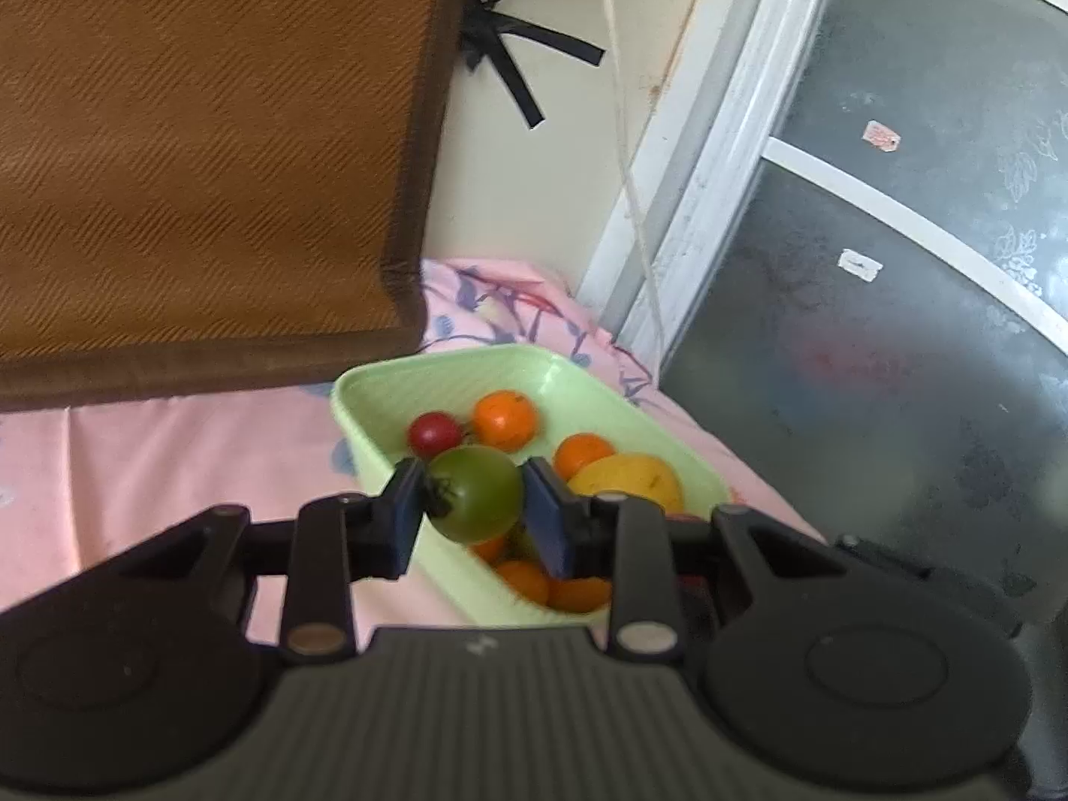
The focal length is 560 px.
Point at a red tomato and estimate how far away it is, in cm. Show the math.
Pixel: (435, 433)
Opposite edges: (408, 445), (457, 421)
Size in the image = √((457 - 408)² + (445 - 421)²) = 55 px
True size ≈ 3.0 cm
Distance = focal length × true size / size in the image = 560 × 3.0 / 55 = 30.5 cm
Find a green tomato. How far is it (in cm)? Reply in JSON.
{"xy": [473, 500], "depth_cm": 14.4}
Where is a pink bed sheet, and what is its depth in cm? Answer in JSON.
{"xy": [26, 514], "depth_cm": 18.0}
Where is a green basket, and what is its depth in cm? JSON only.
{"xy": [377, 399], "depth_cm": 29.0}
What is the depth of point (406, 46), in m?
0.345
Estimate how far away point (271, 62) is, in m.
0.304
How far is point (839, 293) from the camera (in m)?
0.430
